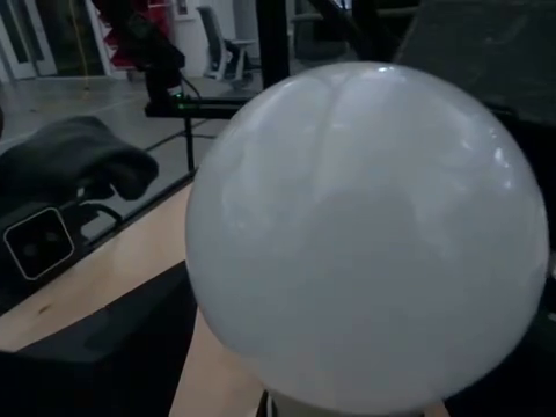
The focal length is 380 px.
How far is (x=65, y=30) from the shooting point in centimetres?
389.4

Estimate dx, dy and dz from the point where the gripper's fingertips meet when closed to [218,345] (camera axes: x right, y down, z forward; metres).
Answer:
(-0.041, 0.062, 0.110)

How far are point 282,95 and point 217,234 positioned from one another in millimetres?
27

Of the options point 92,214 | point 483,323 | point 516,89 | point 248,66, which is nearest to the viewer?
point 483,323

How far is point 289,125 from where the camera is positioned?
0.06 meters

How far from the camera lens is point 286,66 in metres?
0.56

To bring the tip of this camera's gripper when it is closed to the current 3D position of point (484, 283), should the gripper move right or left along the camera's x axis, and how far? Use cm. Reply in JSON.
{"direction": "right", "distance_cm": 2.4}

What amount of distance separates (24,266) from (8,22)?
487.3 centimetres

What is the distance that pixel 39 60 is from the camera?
13.178 feet

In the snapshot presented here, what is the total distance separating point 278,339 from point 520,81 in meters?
0.08

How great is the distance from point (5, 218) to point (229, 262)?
27.0cm

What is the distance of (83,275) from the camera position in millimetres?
282

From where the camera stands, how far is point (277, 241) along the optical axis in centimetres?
5.8

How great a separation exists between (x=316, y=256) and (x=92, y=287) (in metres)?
0.26

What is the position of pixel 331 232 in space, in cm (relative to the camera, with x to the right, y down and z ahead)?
(0.8, 0.3, 5.6)

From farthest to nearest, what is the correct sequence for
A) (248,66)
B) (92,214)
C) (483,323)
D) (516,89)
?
(248,66) → (92,214) → (516,89) → (483,323)

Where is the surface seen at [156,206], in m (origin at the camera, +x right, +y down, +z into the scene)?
(-0.122, -0.002, 0.375)

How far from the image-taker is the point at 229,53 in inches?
144.54

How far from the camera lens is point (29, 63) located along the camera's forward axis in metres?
4.01

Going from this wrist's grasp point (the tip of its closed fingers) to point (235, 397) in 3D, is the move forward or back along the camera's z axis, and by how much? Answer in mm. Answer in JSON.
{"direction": "forward", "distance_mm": 81}

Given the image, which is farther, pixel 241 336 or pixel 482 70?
pixel 482 70

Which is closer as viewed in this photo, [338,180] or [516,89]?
[338,180]

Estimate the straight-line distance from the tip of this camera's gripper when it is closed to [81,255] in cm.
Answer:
25.4

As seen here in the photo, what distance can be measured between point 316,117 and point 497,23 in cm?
6.8

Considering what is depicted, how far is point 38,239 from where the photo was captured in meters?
0.27

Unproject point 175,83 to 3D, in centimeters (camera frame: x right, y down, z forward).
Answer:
(-19.5, -23.6, 70.6)
